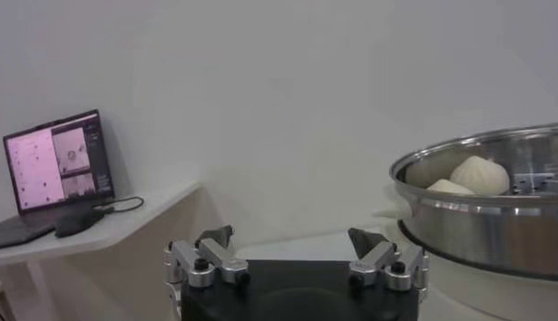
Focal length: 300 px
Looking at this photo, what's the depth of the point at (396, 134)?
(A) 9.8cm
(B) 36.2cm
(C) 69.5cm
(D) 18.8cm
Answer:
C
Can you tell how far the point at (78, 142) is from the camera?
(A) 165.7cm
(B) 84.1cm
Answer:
B
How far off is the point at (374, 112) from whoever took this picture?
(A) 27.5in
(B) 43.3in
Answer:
A
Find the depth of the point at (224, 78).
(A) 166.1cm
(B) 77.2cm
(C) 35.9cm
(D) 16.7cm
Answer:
B
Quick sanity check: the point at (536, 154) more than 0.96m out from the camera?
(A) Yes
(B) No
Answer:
B
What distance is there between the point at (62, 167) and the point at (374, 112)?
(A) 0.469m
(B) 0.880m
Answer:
B
